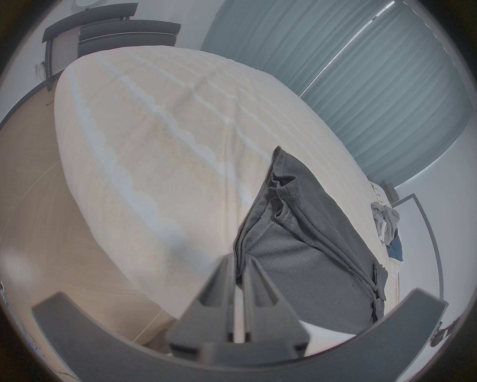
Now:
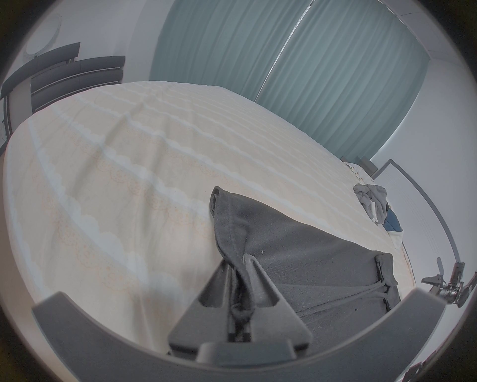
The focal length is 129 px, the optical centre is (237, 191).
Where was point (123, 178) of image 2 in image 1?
[214, 119]
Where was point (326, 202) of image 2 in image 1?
[346, 198]
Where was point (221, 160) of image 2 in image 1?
[278, 133]
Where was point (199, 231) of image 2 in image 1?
[266, 169]
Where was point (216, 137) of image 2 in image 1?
[273, 117]
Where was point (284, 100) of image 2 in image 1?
[328, 103]
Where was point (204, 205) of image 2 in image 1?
[269, 156]
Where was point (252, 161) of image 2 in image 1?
[298, 143]
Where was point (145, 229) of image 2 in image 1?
[233, 154]
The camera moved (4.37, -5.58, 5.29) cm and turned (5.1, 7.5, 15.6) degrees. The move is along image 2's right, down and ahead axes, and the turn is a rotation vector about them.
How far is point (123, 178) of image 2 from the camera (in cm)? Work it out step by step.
In image 1: (214, 119)
Lens distortion: too large to triangulate
Depth by eye ≈ 10.7 cm
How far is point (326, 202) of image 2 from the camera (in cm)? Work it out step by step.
In image 1: (346, 198)
Lens distortion: too large to triangulate
Depth by eye ≈ 26.9 cm
